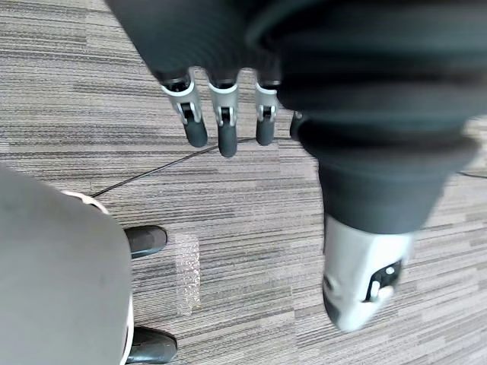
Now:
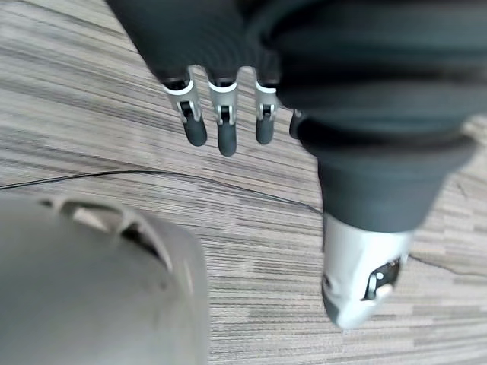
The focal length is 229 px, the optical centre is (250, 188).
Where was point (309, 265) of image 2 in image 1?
hidden
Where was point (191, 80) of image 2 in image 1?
on the gripper
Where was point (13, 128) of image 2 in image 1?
[138, 130]
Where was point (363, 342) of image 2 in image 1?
[420, 252]
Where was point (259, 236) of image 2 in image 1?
hidden
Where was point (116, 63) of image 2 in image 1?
hidden
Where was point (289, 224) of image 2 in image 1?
hidden
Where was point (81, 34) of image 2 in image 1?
hidden
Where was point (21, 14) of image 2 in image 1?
[108, 29]
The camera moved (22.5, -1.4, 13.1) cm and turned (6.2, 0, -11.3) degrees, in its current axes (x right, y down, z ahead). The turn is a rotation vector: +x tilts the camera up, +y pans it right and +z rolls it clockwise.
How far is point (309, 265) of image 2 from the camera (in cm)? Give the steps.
Same point in image 1: hidden, so can't triangulate
Depth by eye ≈ 65.9 cm
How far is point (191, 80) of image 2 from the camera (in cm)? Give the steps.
Same point in image 1: it moves with the camera, so can't triangulate
Depth by eye ≈ 11.8 cm
